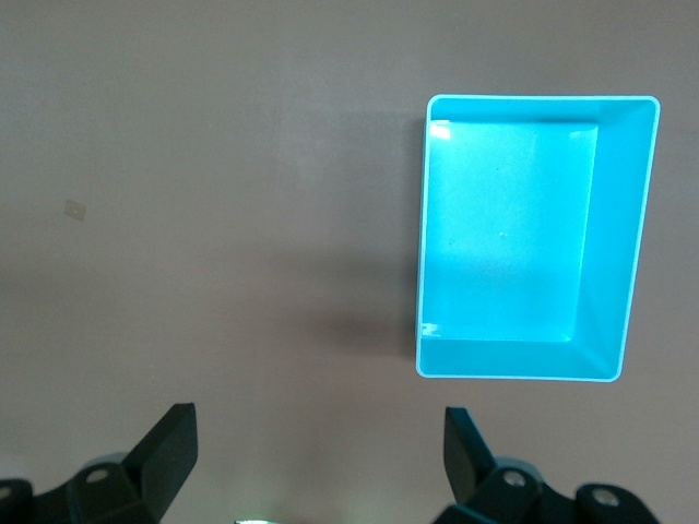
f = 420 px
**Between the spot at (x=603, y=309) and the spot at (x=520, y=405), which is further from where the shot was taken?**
spot at (x=520, y=405)

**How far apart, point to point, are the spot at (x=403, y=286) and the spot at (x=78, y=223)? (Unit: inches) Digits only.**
18.2

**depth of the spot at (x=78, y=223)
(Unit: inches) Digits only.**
23.1

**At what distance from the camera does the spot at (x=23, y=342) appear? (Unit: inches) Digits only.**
24.5

